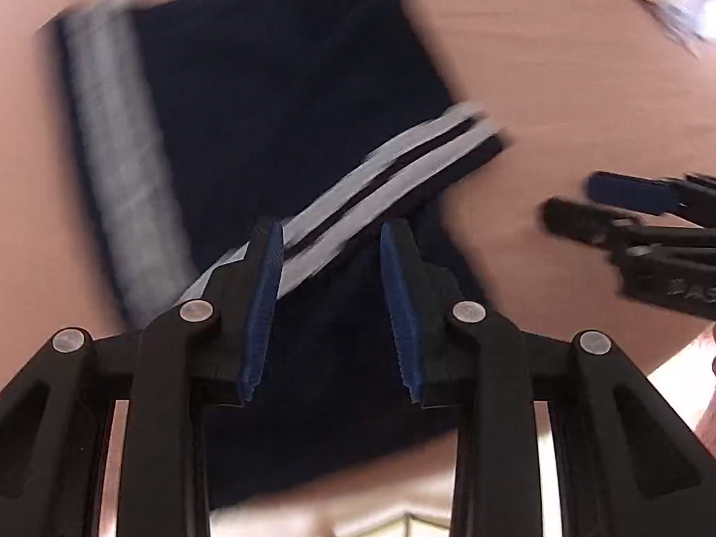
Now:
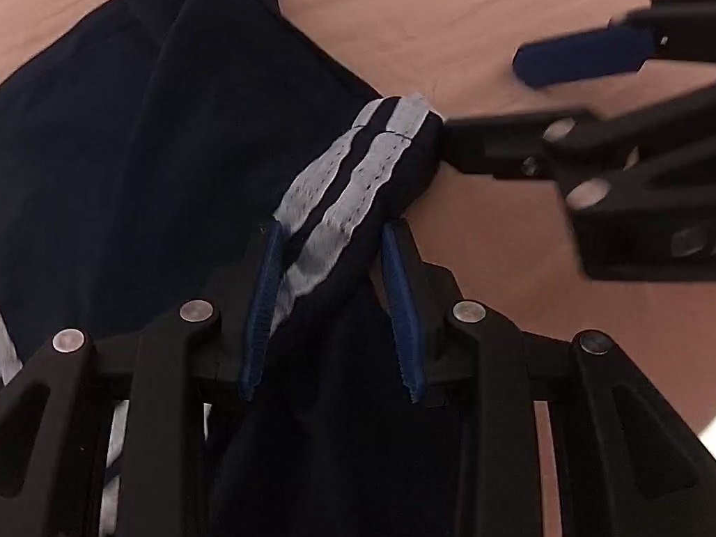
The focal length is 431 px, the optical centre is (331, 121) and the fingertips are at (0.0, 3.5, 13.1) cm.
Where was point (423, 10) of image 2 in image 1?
[489, 56]
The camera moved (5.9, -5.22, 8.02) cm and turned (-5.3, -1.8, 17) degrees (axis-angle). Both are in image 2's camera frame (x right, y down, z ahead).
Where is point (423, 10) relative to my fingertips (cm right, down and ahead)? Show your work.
In image 1: (489, 56)
Lens distortion: too large to triangulate
Depth by eye ≈ 22.6 cm
Right of the camera ≈ 5.0 cm
Down from the camera ≈ -6.1 cm
Offset = (right, down, depth) - fingertips = (5.0, -6.1, 22.6) - (0.0, 3.5, 13.1) = (5.0, -9.6, 9.5) cm
Between the fingers? no
